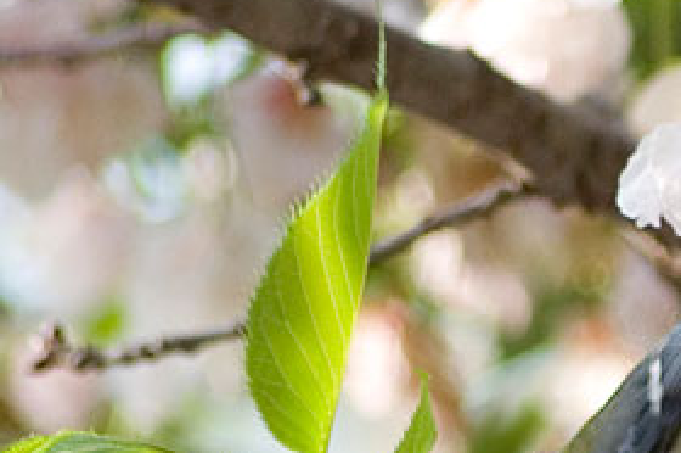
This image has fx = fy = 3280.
1. How long is the green leaf located at x=314, y=300 in actual size (mm)?
Roughly 62 mm.
2. Could you figure out which of the great tit and the green leaf located at x=314, y=300 is farther away?
The great tit.
